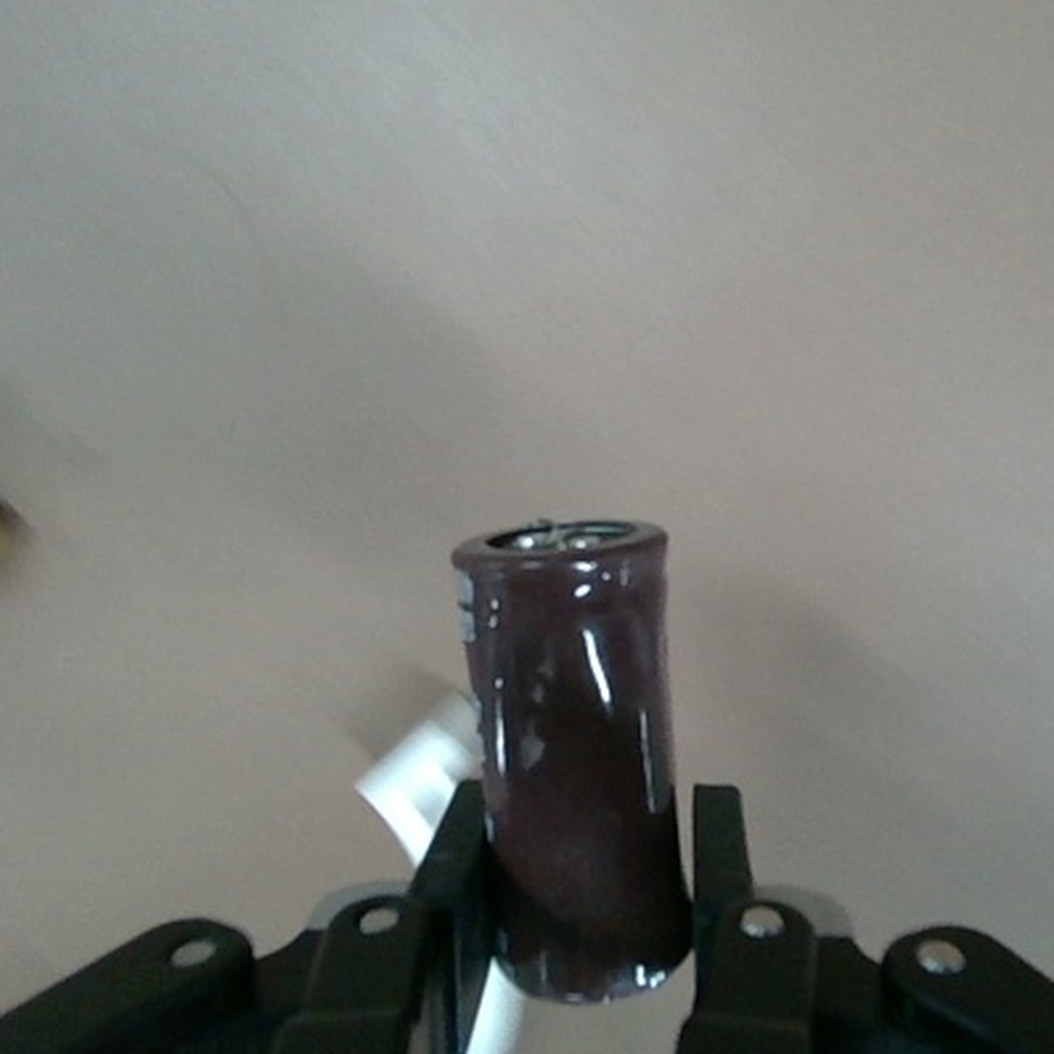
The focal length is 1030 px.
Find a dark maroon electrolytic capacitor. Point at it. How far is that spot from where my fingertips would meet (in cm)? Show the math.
Where the fingertips would meet: at (595, 878), depth ≈ 16.4 cm
Dark maroon electrolytic capacitor: at (575, 748), depth ≈ 13.1 cm
Ahead = object depth - fingertip depth = 13.1 - 16.4 = -3.3 cm
Right of the fingertips ≈ 0.0 cm
Down from the fingertips ≈ -2.9 cm
Distance = sqrt(ahead^2 + right^2 + down^2) = sqrt((-3.3)^2 + 0.0^2 + (-2.9)^2) = 4.4 cm
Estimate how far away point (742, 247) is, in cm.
24.6
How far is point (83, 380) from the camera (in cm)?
26.0
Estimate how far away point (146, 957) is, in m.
0.108
